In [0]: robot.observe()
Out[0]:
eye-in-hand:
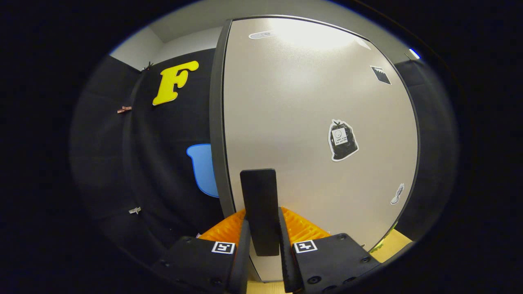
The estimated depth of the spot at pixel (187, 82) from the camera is 566 millimeters.
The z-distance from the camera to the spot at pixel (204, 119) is 617 millimeters.
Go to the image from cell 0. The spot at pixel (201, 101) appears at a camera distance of 602 millimeters.
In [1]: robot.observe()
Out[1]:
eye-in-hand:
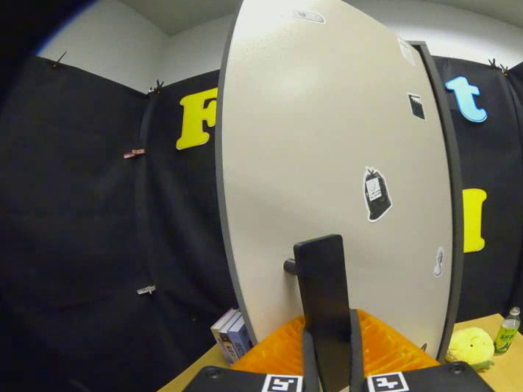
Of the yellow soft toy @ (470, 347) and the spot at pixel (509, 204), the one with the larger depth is the spot at pixel (509, 204).
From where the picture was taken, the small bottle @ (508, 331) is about 292 millimeters away.
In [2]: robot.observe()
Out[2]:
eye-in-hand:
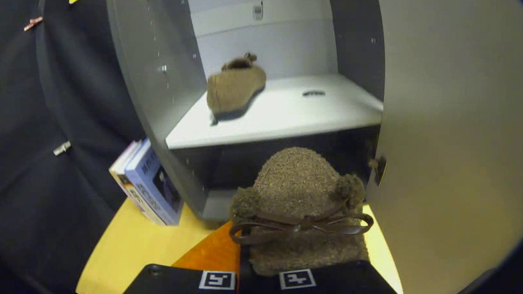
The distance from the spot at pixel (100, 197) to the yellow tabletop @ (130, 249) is 634 millimeters.
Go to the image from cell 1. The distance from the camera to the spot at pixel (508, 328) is 292 millimeters.
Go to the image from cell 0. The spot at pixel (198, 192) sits 621 millimeters from the camera.
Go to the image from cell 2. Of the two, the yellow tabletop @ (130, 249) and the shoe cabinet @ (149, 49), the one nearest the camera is the shoe cabinet.
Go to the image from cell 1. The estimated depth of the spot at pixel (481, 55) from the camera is 659 millimeters.
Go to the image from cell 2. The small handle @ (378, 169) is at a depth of 298 millimeters.
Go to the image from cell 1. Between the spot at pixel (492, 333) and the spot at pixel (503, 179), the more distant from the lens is the spot at pixel (503, 179).
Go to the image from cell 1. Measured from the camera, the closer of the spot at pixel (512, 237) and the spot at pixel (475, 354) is the spot at pixel (475, 354).
